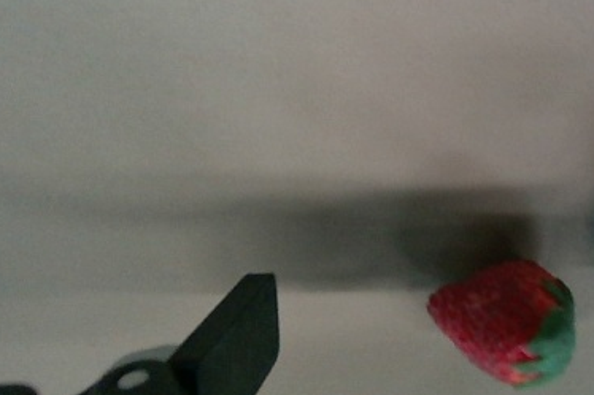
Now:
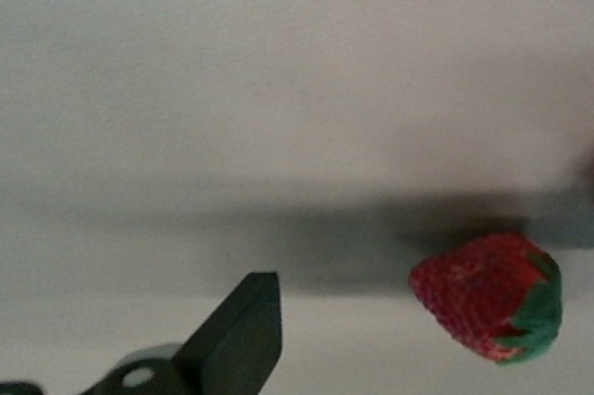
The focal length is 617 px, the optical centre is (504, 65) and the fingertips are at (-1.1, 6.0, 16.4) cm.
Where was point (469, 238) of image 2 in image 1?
[483, 261]
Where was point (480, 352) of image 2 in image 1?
[498, 377]
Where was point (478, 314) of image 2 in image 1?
[496, 342]
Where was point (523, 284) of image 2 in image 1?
[538, 312]
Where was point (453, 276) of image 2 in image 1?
[471, 304]
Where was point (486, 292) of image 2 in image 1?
[503, 320]
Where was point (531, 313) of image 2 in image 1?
[546, 339]
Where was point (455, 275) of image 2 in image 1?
[472, 303]
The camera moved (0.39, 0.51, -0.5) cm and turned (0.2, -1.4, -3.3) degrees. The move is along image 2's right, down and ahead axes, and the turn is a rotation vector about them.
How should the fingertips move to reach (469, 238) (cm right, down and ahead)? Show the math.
Match in image 1: (483, 261)
Lens distortion: small
Corrected for the turn = (483, 261) rotated by (-0.2, 1.4, 3.3) degrees = (487, 262)
Disparity in y = 262 − 238 = 24 px
Pixels from centre = 262 − 65 = 197 px
Depth = (focal length × move down − pixels from centre × move ahead) / disparity = (617 × 0.51 − 197 × (-0.5)) / 24 = (314.67 − (-98.5)) / 24 = 413.17 / 24 = 17.2 cm
Right of the camera = (x − centre x) × depth / focal length = (469 − 504) × 17.2 / 617 = -1.0 cm
Down from the camera = (y − centre y) × depth / focal length = (238 − 65) × 17.2 / 617 = 4.8 cm
From the fingertips = (right, down, depth) − fingertips = (-1.0, 4.8, 17.2) − (-1.1, 6.0, 16.4) = (0.1, -1.2, 0.8) cm
Between the fingers? maybe
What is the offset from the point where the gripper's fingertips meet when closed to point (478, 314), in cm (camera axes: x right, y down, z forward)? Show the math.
Match in image 1: (496, 342)
Lens distortion: small
Corrected for the turn = (496, 342) rotated by (-0.2, 1.4, 3.3) degrees = (495, 344)
Disparity in y = 344 − 314 = 30 px
Pixels from centre = 344 − 65 = 279 px
Depth = (focal length × move down − pixels from centre × move ahead) / disparity = (617 × 0.51 − 279 × (-0.5)) / 30 = (314.67 − (-139.5)) / 30 = 454.17 / 30 = 15.1 cm
Right of the camera = (x − centre x) × depth / focal length = (478 − 504) × 15.1 / 617 = -0.6 cm
Down from the camera = (y − centre y) × depth / focal length = (314 − 65) × 15.1 / 617 = 6.1 cm
From the fingertips = (right, down, depth) − fingertips = (-0.6, 6.1, 15.1) − (-1.1, 6.0, 16.4) = (0.5, 0.1, -1.3) cm
Between the fingers? yes
